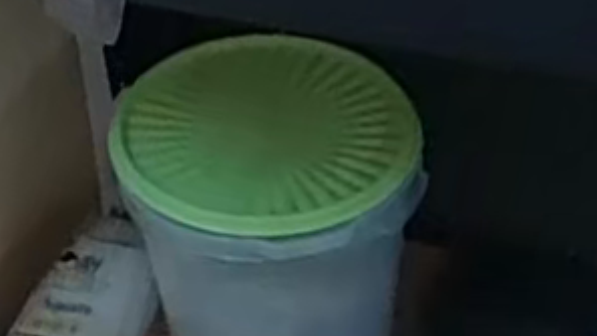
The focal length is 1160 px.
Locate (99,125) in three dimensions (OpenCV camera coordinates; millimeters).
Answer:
(-167, -35, 967)

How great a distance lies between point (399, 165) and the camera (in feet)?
2.523

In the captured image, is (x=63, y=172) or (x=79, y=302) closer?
(x=79, y=302)

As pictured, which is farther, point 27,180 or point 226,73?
point 27,180

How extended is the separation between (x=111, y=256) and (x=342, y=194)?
22.7cm

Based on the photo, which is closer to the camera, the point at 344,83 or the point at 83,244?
the point at 344,83

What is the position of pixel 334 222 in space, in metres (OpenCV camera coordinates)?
(0.023, 0.034, 0.740)

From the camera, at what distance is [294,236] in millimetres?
736

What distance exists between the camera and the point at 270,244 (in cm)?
73.3

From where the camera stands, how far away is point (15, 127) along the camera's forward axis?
92.8 cm

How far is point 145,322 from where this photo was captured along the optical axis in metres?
0.891

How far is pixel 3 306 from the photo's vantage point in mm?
1022

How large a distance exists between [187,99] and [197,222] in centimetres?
12.7

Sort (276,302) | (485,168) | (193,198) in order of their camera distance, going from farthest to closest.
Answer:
1. (485,168)
2. (276,302)
3. (193,198)

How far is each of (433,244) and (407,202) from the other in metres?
0.221

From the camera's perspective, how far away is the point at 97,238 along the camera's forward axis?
90.9cm

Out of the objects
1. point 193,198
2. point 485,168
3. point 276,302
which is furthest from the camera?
point 485,168

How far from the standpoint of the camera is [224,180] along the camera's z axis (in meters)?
0.771

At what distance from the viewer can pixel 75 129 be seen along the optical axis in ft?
3.133

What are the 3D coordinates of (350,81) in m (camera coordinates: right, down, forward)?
(0.036, -0.060, 0.810)

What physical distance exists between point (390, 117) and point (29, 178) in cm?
33.4

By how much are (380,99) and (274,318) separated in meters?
0.174

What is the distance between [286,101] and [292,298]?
0.456 ft
